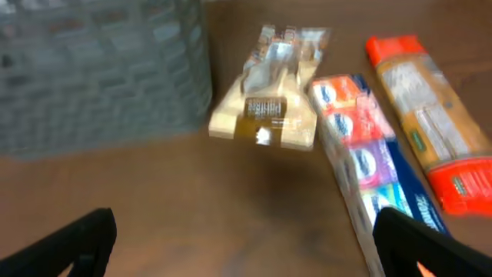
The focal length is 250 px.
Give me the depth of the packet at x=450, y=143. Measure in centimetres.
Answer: 30.2 cm
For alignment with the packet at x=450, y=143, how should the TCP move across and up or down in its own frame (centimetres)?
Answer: right: 25.1 cm, then down: 6.1 cm
